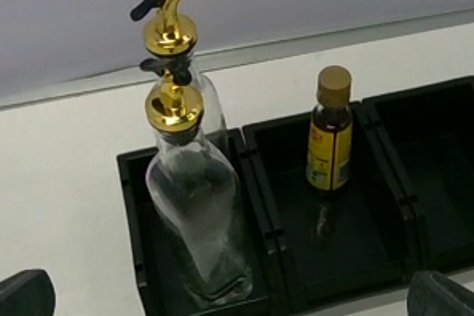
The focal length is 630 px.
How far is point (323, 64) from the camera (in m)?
0.749
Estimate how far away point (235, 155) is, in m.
0.591
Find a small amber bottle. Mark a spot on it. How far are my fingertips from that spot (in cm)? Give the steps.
Where the fingertips would meet: at (231, 280), depth ≈ 14.9 cm
Small amber bottle: at (329, 152), depth ≈ 58.0 cm
Ahead = object depth − fingertip depth = 58.0 − 14.9 = 43.1 cm
Right of the fingertips ≈ 7.5 cm
Down from the fingertips ≈ -6.9 cm
Total distance = √(ahead² + right² + down²) = √(43.1² + 7.5² + (-6.9)²) = 44.3 cm
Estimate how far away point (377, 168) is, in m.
0.575
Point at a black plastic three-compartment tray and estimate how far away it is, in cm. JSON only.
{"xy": [442, 195], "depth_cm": 63.7}
